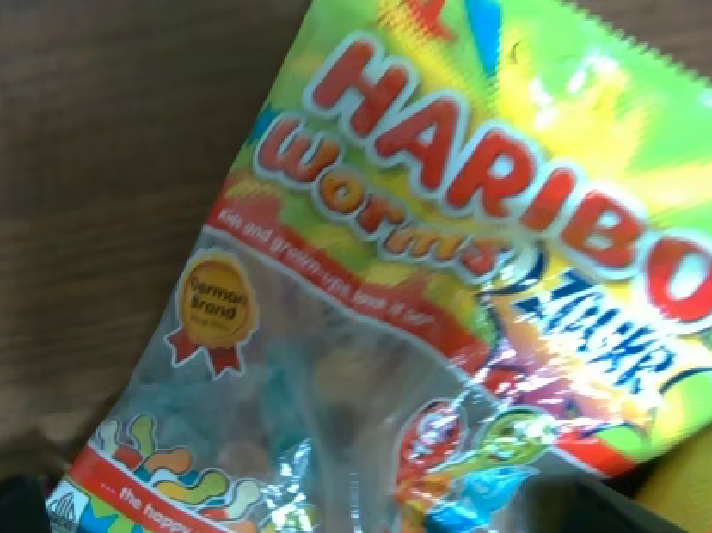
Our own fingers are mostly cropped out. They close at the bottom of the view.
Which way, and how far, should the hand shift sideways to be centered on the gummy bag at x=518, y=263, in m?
right by 0.050
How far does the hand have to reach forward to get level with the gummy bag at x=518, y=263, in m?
0.047
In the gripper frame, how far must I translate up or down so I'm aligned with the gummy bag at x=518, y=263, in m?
up by 0.026
